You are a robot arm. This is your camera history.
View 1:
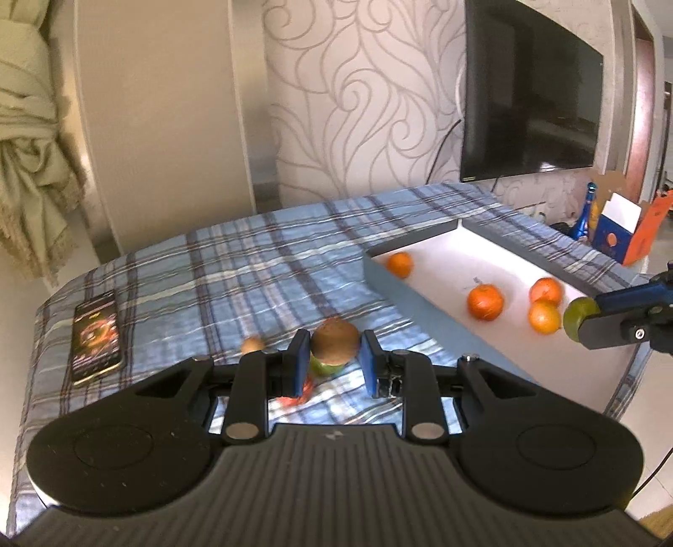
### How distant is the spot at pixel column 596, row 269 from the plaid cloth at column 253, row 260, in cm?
52.8

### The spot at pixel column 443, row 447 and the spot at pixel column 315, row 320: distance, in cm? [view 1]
28.1

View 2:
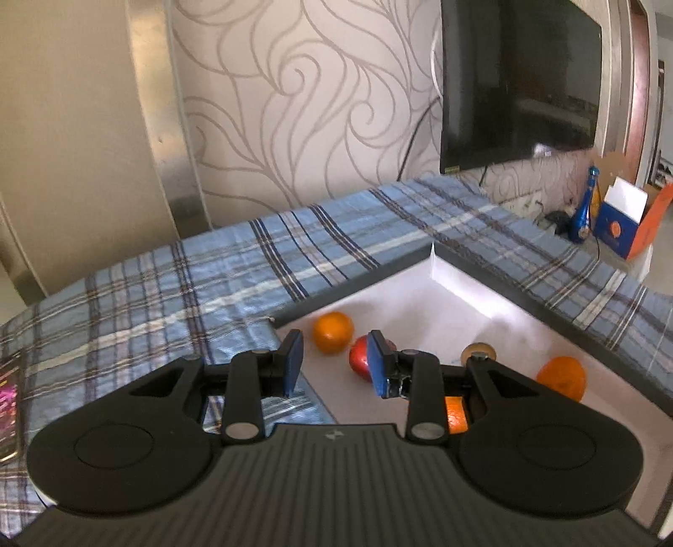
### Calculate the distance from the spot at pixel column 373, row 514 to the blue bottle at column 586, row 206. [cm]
135.0

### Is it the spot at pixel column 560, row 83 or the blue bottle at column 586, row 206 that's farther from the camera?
blue bottle at column 586, row 206

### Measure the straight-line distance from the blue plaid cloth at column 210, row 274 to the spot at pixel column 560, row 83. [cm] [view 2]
102.8

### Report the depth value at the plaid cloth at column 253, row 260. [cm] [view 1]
43.9

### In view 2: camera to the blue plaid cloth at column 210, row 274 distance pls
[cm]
34.7

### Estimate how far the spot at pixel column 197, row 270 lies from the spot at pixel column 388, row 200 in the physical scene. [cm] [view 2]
29.1

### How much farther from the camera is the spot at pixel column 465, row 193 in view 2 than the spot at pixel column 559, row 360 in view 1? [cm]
23.7

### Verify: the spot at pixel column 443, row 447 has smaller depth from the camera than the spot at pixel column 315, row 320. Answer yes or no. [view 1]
yes

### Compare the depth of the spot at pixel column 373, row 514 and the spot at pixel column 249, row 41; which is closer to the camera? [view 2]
spot at pixel column 373, row 514

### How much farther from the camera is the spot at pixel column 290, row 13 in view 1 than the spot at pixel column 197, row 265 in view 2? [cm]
12.0

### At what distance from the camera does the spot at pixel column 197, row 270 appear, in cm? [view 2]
34.9

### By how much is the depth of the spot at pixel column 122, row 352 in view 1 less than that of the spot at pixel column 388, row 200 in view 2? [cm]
18.2

